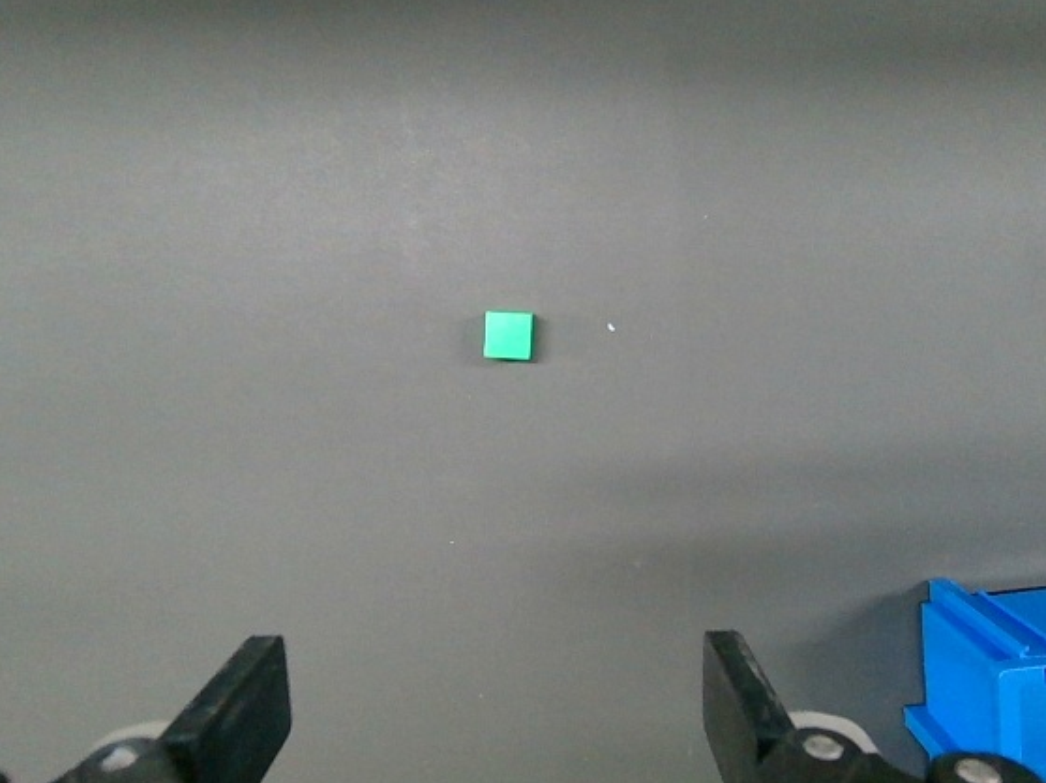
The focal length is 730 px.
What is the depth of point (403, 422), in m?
0.608
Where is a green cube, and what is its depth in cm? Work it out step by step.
Location: (507, 330)
Endpoints: (484, 333), (531, 337)
Size in the image = √((531 − 484)² + (337 − 333)²) = 47 px
True size ≈ 3.6 cm
Depth = focal length × true size / size in the image = 730 × 3.6 / 47 = 55.9 cm
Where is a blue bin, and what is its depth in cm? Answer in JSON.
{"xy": [1031, 671], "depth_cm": 46.8}
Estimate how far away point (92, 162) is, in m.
0.580
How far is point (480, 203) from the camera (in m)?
0.579
